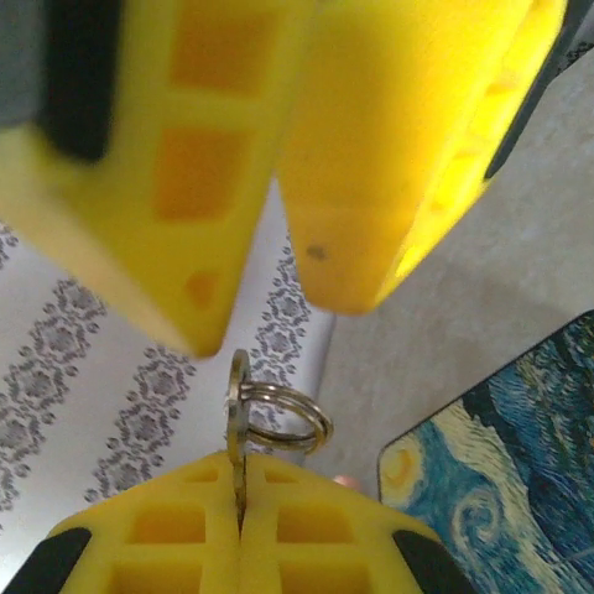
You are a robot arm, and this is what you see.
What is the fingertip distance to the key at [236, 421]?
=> 1.4 cm.
